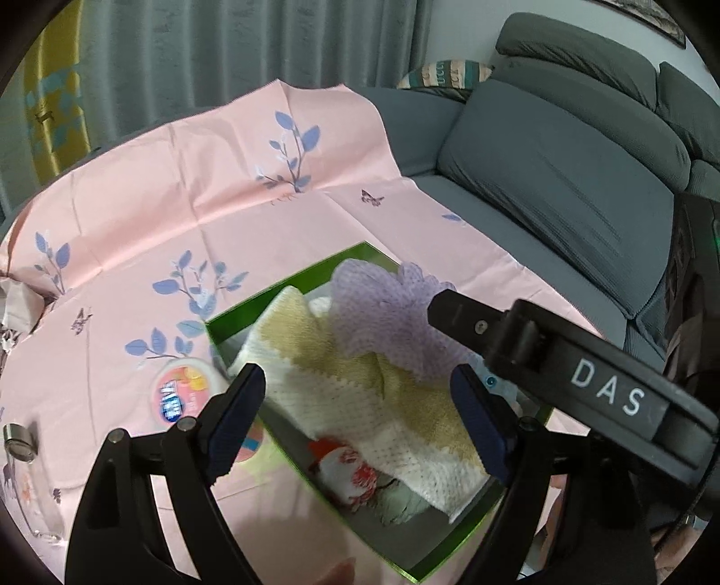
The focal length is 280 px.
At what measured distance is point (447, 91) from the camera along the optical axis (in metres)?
0.720

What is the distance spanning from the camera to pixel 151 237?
41.9 centimetres

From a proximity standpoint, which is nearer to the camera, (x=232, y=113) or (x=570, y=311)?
(x=570, y=311)

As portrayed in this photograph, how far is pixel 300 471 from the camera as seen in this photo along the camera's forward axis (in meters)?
0.147

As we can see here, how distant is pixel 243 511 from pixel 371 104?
2.522ft

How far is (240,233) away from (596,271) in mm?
716

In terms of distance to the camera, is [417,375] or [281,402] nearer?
[417,375]

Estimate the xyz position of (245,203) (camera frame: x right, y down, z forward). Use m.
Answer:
(-0.228, -0.180, 0.493)

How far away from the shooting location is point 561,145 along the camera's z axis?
454 millimetres

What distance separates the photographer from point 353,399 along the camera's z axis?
0.187m

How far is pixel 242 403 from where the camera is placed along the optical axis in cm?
8.6

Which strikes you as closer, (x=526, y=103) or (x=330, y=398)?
(x=330, y=398)

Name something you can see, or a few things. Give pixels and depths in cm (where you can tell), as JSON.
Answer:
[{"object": "green box", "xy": [292, 457]}, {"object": "cream-and-tan knitted cloth", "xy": [360, 391], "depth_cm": 18.8}, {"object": "pink floral sheet", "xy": [180, 216], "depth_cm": 44.5}]

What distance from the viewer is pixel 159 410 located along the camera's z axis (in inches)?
5.31

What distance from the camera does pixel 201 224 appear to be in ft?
1.516

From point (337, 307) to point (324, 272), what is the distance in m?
0.122

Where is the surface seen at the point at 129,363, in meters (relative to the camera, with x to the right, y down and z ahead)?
(-0.294, 0.088, 0.252)

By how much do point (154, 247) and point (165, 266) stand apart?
87 mm
